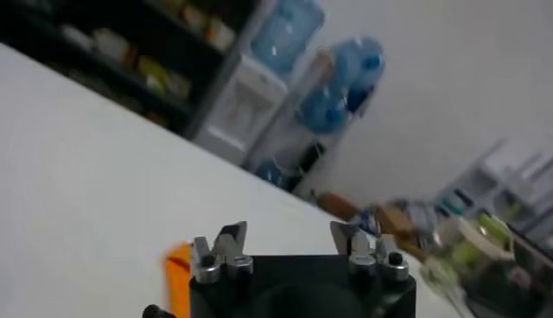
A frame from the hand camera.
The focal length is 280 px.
Is the point at (x=301, y=161) set back farther from the camera than the point at (x=439, y=231)? Reply YES or NO.
YES.
From where the camera sits, does the point at (x=56, y=177) lie nearer than the point at (x=305, y=212)? Reply YES or NO.
YES.
what depth is the point at (x=232, y=142) at
Use a full sentence.
The distance between the lens and the point at (x=232, y=142) is 163.9 centimetres.
Which of the point at (x=133, y=206) and the point at (x=533, y=33) is the camera farther from? Use a full sentence.
Comparing the point at (x=533, y=33) and the point at (x=133, y=206), the more distant object is the point at (x=533, y=33).
Tell me the distance between the point at (x=56, y=177) and the point at (x=533, y=33). Use a full sentence.
Measured in 3D, the distance from the point at (x=56, y=177) to the point at (x=533, y=33) is 265.5 centimetres.
